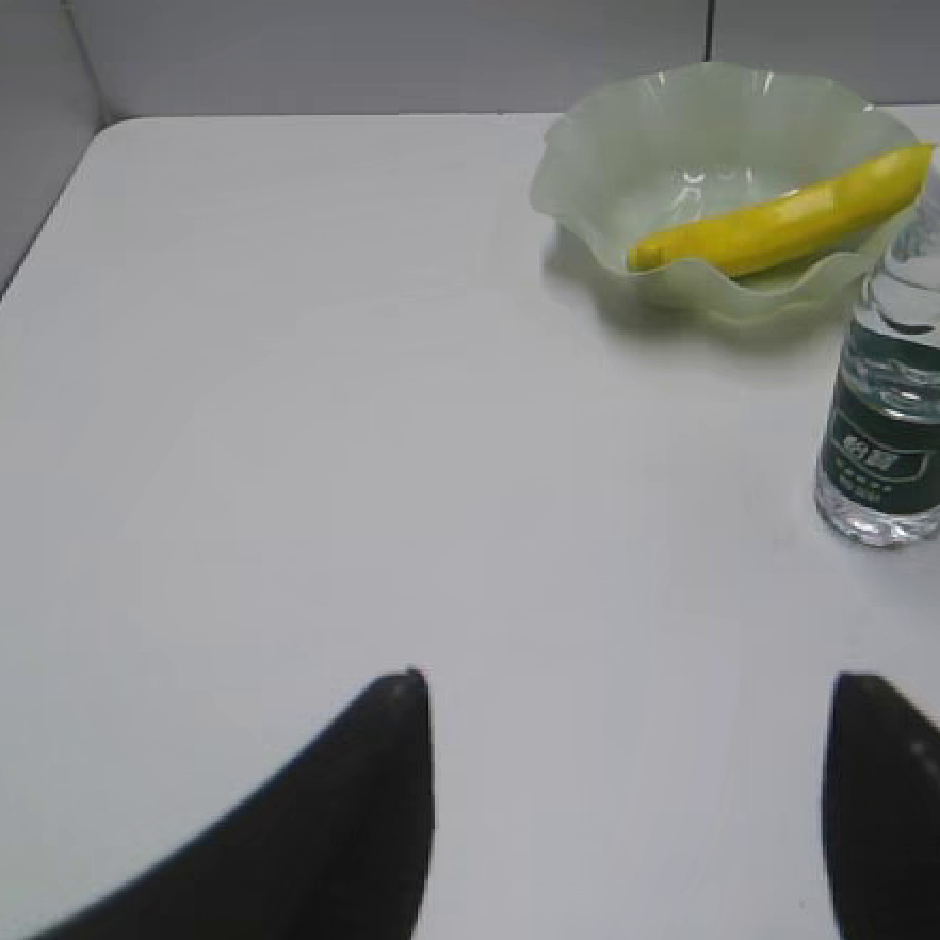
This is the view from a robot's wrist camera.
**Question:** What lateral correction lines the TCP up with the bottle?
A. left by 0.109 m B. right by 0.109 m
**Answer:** B

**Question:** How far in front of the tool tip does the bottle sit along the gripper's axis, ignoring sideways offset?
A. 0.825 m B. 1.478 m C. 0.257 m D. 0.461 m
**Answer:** C

